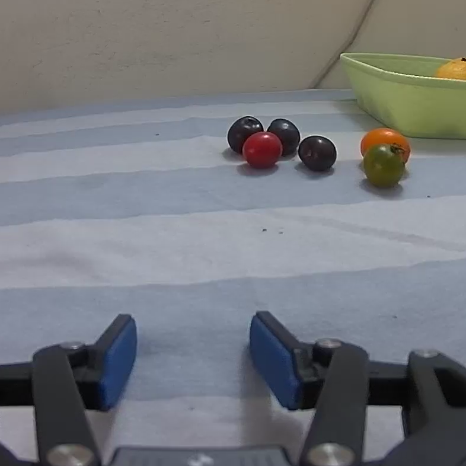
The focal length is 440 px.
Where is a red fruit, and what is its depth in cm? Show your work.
Pixel: (263, 147)
Opposite edges: (242, 150), (281, 150)
Size in the image = 281 - 242 = 39 px
Actual size: about 2.6 cm
Depth = focal length * actual size / size in the image = 440 * 2.6 / 39 = 29.3 cm
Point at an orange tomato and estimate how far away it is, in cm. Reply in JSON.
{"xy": [388, 136], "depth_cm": 27.1}
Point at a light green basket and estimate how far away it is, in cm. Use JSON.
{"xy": [398, 88], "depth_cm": 32.1}
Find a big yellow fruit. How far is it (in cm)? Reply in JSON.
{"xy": [460, 67], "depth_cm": 35.9}
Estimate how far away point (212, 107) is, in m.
0.448
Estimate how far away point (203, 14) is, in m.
0.477
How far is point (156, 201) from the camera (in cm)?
26.6
